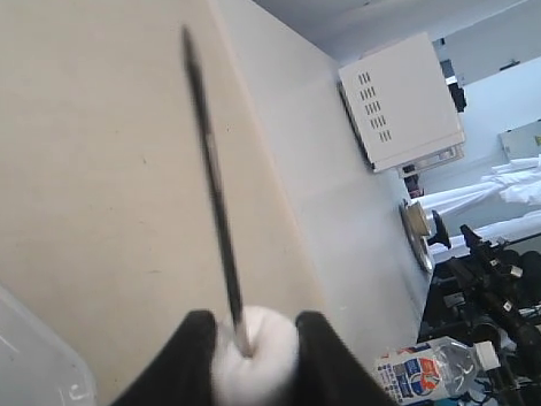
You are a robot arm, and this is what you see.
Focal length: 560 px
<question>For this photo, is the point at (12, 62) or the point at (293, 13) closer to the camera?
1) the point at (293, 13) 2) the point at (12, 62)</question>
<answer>2</answer>
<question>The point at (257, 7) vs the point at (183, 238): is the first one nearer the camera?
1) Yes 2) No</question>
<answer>2</answer>
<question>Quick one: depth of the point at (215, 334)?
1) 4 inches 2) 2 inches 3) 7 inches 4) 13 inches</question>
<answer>1</answer>
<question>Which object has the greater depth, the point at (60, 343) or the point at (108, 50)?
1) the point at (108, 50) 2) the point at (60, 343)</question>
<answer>1</answer>
